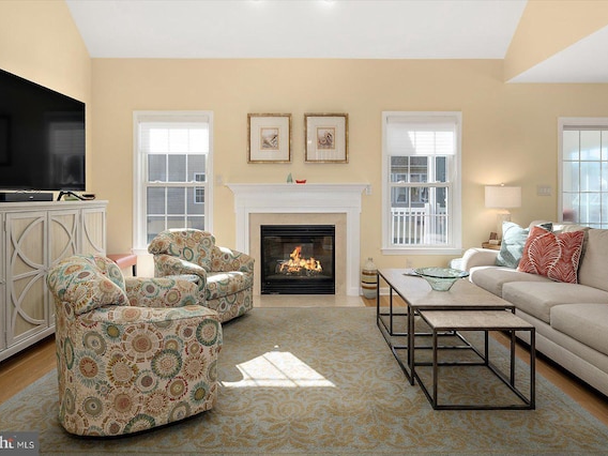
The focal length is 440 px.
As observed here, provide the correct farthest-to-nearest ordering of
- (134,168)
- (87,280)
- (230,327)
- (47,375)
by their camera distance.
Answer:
1. (134,168)
2. (230,327)
3. (47,375)
4. (87,280)

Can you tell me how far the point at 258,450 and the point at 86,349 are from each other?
3.03 feet

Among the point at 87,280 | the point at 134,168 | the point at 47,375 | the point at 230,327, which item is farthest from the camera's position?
the point at 134,168

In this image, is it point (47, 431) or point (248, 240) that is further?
point (248, 240)

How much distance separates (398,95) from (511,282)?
2636 mm

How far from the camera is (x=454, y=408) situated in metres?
2.36

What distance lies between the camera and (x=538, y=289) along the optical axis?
10.9 feet

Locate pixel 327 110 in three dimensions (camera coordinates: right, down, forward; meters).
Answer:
(0.28, -1.41, 5.24)

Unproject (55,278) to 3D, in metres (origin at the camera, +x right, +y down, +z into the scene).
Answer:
(-1.18, 0.24, 2.09)

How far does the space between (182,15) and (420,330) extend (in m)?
4.05

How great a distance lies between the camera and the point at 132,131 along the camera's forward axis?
5.25 meters

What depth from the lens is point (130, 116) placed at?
17.2 ft

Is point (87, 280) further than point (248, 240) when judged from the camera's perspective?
No

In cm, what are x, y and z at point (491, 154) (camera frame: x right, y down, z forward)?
(228, -89, 530)

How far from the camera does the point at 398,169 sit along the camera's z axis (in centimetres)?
537

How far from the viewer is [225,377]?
283 cm

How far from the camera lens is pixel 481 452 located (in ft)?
6.47

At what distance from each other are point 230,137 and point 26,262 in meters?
2.71

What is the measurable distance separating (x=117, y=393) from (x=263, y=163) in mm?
3578

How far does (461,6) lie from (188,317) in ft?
14.2

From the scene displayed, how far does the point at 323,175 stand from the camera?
528 centimetres

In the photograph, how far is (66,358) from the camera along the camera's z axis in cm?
209

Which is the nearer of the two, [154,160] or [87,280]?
[87,280]
